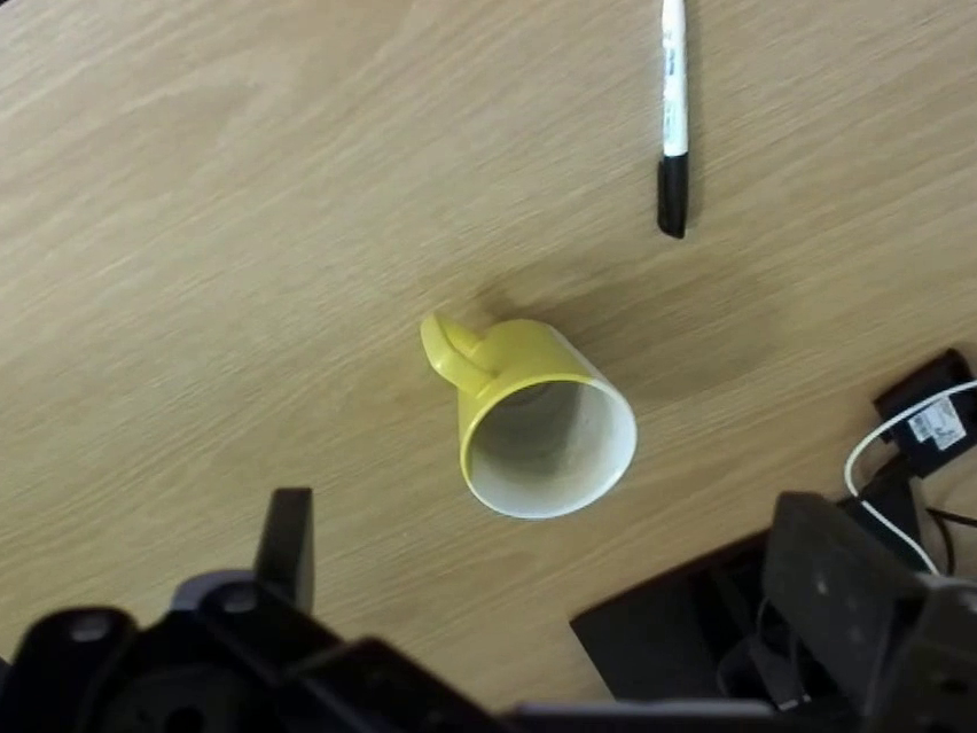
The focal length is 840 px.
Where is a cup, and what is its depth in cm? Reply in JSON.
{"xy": [505, 356], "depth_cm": 47.9}
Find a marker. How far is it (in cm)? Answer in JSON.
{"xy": [672, 115], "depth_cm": 47.4}
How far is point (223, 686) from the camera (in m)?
0.112
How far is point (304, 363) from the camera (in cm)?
54.5
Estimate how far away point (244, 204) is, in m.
0.487
